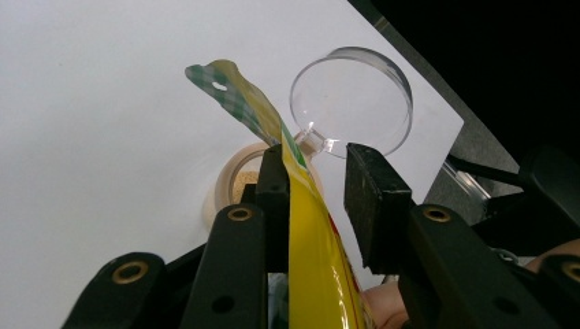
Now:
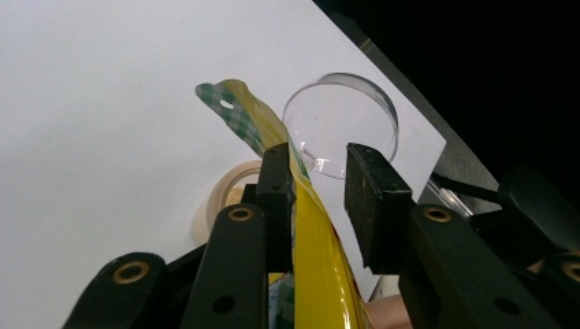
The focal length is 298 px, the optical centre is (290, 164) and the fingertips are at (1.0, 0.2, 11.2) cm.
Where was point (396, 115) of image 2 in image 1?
[410, 92]
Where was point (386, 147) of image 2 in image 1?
[399, 125]
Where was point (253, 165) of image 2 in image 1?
[260, 147]
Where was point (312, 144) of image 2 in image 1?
[321, 124]
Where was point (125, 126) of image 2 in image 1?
[130, 110]
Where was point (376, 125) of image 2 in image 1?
[389, 103]
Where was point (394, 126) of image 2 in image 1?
[408, 104]
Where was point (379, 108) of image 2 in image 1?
[392, 84]
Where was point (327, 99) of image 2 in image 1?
[337, 75]
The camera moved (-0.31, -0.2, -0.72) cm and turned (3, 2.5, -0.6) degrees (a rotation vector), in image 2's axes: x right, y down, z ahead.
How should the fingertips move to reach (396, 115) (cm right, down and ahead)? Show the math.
In image 1: (410, 92)
Lens distortion: small
With the camera's turn undone = (410, 92) rotated by (-3, -2.5, 0.6) degrees = (395, 111)
Parallax in y = 111 - 115 = -4 px, too small to triangulate
Depth by eye ≈ 17.9 cm
Right of the camera = (x - centre x) × depth / focal length = (396 - 290) × 17.9 / 298 = 6.4 cm
Down from the camera = (y - centre y) × depth / focal length = (115 - 164) × 17.9 / 298 = -2.9 cm
From the fingertips = (right, down, depth) - fingertips = (6.4, -2.9, 17.9) - (1.0, 0.2, 11.2) = (5.4, -3.1, 6.7) cm
Between the fingers? no
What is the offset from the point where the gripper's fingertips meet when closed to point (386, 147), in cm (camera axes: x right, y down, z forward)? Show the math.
In image 1: (399, 125)
Lens distortion: small
With the camera's turn undone = (399, 125) rotated by (-3, -2.5, 0.6) degrees = (384, 142)
Parallax in y = 142 - 147 = -5 px, too small to triangulate
Depth by eye ≈ 19.6 cm
Right of the camera = (x - centre x) × depth / focal length = (386 - 290) × 19.6 / 298 = 6.3 cm
Down from the camera = (y - centre y) × depth / focal length = (147 - 164) × 19.6 / 298 = -1.1 cm
From the fingertips = (right, down, depth) - fingertips = (6.3, -1.1, 19.6) - (1.0, 0.2, 11.2) = (5.3, -1.3, 8.4) cm
Between the fingers? no
